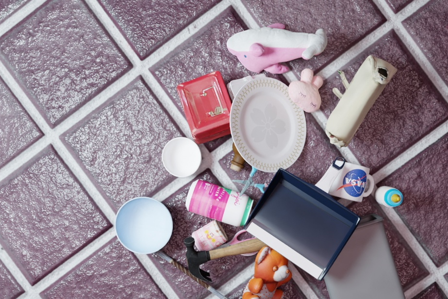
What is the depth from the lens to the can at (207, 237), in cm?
118.3
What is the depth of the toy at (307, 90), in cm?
116.7
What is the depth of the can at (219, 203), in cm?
116.9
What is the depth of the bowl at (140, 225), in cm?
118.2
